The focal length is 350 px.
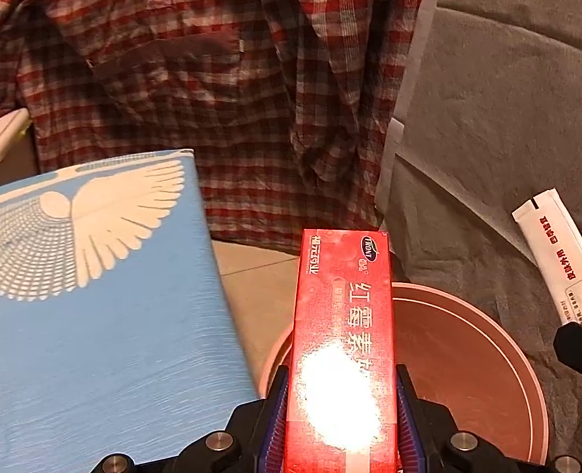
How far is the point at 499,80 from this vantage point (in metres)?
0.253

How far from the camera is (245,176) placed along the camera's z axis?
66.2 centimetres

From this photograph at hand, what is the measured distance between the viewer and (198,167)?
67.8cm

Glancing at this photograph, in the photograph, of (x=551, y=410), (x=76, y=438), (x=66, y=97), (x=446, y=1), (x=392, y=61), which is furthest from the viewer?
(x=66, y=97)

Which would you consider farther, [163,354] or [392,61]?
[392,61]

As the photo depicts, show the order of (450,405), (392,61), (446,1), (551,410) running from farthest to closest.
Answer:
(392,61) → (450,405) → (446,1) → (551,410)

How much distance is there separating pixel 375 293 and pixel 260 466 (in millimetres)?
70

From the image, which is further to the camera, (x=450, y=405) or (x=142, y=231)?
(x=450, y=405)

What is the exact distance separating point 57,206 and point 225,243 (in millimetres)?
451

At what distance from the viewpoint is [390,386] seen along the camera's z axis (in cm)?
9.6

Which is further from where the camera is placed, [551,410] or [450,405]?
[450,405]

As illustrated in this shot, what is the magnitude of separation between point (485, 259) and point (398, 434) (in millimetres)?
273

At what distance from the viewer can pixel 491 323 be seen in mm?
289

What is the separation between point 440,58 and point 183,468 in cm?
39.0

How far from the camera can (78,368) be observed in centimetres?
19.9

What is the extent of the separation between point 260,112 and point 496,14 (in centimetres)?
39.1

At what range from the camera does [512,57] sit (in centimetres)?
23.4

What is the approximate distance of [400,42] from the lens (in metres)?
0.372

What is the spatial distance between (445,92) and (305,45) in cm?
18.9

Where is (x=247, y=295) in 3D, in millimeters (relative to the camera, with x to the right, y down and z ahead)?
(-84, 110, 659)

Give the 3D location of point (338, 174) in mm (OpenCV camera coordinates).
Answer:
(71, -94, 529)

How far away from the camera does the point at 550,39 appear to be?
19.2 cm

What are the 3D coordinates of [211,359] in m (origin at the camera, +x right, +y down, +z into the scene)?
(-0.051, 0.074, 0.206)
